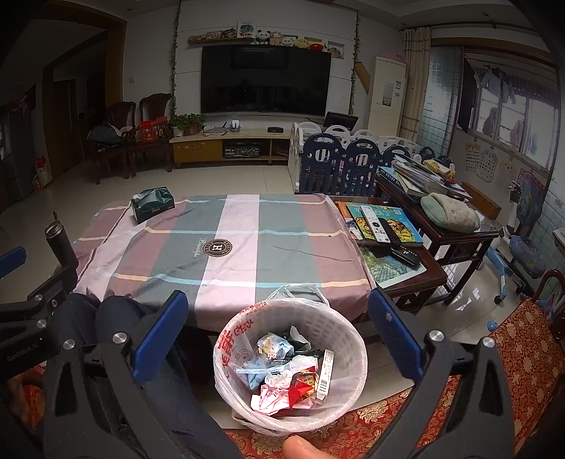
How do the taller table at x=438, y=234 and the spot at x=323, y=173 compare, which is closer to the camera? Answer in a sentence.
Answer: For the taller table at x=438, y=234 versus the spot at x=323, y=173, closer to the camera is the taller table at x=438, y=234.
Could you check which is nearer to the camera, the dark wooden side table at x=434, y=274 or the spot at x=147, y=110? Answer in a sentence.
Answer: Of the dark wooden side table at x=434, y=274 and the spot at x=147, y=110, nearest the camera position is the dark wooden side table at x=434, y=274.
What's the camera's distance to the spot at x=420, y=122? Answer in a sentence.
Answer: The z-distance from the camera to the spot at x=420, y=122 is 2.28 meters.
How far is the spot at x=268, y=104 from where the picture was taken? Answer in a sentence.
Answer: The distance between the lens and the spot at x=268, y=104 is 2.52 meters.
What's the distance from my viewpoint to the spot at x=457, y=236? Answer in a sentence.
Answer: The depth of the spot at x=457, y=236 is 0.60 meters.
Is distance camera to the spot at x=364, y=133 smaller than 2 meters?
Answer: no
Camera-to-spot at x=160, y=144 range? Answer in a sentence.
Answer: The picture puts the spot at x=160, y=144 at a depth of 2.21 meters.
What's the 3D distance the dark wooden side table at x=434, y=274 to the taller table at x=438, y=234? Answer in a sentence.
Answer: In the real scene, the dark wooden side table at x=434, y=274 and the taller table at x=438, y=234 are separated by 0.14 meters, point to point.
